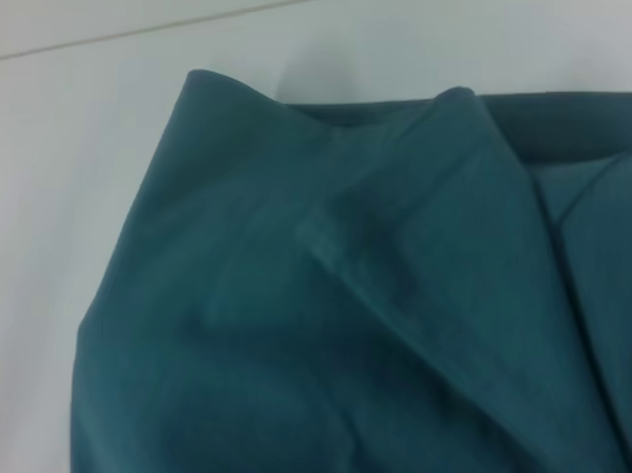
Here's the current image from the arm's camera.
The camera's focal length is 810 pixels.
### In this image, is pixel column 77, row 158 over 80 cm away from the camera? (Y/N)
N.

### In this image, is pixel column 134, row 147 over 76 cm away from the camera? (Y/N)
N.

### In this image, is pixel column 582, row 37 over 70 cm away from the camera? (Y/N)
N.

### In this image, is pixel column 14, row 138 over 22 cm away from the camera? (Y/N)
Y.

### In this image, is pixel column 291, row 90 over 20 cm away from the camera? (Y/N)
Y.

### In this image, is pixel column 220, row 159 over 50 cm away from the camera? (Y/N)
N.

